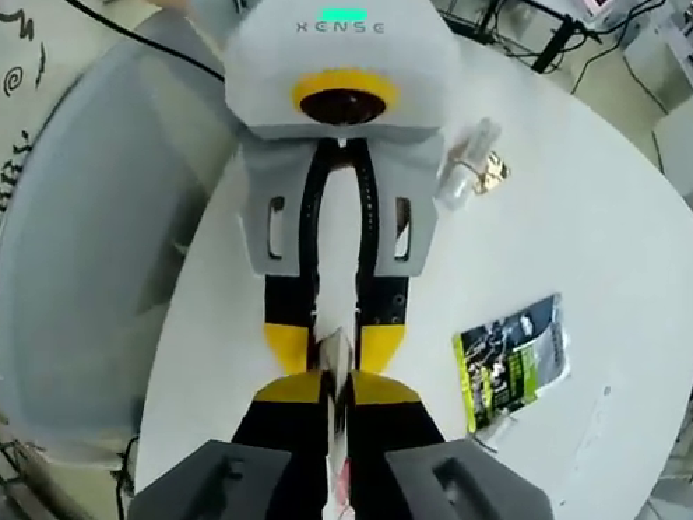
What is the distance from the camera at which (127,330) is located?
0.266m

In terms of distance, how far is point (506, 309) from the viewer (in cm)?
29.2

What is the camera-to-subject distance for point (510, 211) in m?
0.311

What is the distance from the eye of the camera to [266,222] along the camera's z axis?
0.122 metres

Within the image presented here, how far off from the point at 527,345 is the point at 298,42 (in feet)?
1.155

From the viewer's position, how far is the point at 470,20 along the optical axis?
3.962 feet

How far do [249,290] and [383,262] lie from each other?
7.51 inches

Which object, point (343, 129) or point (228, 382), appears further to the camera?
point (228, 382)

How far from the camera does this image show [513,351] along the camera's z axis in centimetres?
28.3

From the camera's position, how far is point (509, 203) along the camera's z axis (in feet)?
1.026

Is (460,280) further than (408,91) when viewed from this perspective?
Yes

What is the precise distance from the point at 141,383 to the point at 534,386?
18.49 inches

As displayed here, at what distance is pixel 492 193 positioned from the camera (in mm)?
313

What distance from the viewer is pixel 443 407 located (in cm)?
27.2

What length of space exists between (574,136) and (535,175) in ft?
0.494

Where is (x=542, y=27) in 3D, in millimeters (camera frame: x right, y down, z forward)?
(1224, -1389, 1071)

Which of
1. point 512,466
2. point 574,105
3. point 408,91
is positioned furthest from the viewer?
point 574,105

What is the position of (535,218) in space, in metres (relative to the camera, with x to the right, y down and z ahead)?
(0.236, -0.048, 0.312)

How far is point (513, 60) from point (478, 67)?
9.7 cm

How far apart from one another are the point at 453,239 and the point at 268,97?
269mm

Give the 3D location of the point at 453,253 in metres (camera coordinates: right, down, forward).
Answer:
(0.113, -0.006, 0.298)

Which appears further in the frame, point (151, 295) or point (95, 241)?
point (151, 295)

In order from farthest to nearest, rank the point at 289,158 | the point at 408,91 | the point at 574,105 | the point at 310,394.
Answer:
1. the point at 574,105
2. the point at 289,158
3. the point at 310,394
4. the point at 408,91
